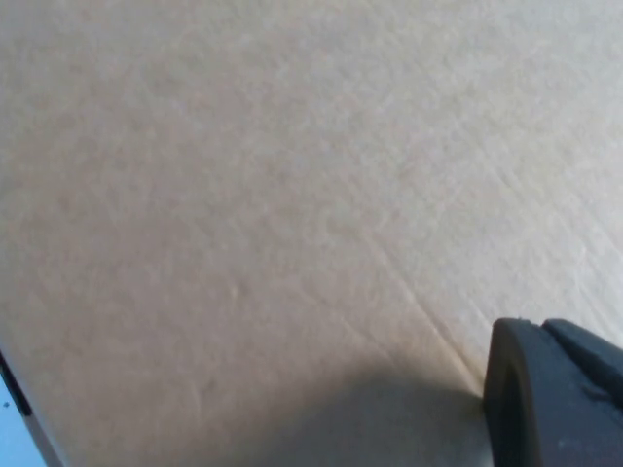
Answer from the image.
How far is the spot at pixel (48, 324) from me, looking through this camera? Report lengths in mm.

126 mm

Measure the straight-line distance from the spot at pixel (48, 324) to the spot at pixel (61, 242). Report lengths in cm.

1.8 cm

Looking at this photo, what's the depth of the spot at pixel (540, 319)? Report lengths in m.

0.139 m

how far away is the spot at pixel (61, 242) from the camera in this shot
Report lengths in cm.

13.3 cm

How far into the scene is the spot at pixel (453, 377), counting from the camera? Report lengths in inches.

5.2 in

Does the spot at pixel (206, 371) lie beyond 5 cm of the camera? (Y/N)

Y

